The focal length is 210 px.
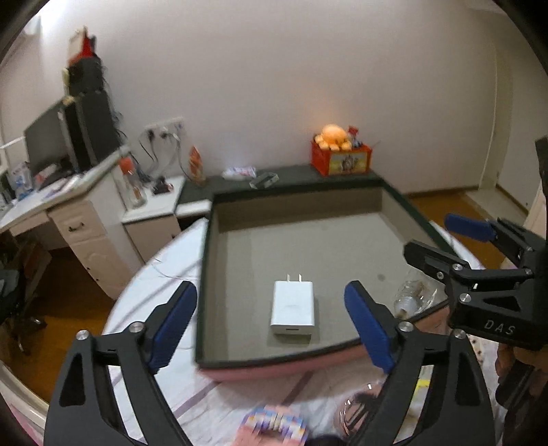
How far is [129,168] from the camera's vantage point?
0.82 m

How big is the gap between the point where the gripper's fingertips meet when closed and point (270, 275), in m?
0.11

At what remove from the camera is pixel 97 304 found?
94.8 centimetres

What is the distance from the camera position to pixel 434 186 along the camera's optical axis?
1642mm

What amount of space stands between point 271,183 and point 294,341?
3.163ft

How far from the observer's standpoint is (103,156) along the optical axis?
0.77 metres

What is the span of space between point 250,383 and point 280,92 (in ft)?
4.03

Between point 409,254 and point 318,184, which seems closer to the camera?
point 409,254

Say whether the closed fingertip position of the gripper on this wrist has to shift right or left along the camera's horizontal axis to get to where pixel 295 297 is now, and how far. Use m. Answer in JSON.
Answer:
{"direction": "right", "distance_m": 0.025}

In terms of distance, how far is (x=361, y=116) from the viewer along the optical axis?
1.16 metres

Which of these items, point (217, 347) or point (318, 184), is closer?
point (217, 347)

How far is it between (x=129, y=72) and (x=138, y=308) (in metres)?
1.24

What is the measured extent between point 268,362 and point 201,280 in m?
0.10

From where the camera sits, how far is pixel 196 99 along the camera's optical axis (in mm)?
943

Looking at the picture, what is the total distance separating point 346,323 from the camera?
184 millimetres

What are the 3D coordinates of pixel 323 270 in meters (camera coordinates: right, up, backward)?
(0.065, -0.053, -0.243)

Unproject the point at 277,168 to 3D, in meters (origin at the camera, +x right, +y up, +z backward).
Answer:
(0.054, 0.343, -1.245)

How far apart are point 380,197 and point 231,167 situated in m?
1.05

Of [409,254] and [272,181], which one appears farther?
[272,181]

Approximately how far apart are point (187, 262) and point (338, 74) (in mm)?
1291

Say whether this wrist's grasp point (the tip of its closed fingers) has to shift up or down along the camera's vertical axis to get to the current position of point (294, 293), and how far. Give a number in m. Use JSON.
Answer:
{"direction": "down", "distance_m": 0.029}

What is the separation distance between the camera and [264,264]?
0.26 m

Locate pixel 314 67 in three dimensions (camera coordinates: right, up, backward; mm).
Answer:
(259, 899, -933)

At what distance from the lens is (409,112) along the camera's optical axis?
3.797ft

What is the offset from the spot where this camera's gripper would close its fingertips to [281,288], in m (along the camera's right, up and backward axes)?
(0.012, -0.025, -0.068)

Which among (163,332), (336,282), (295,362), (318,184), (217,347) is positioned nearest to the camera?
(163,332)

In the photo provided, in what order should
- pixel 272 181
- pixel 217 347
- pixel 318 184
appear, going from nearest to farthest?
pixel 217 347 < pixel 318 184 < pixel 272 181
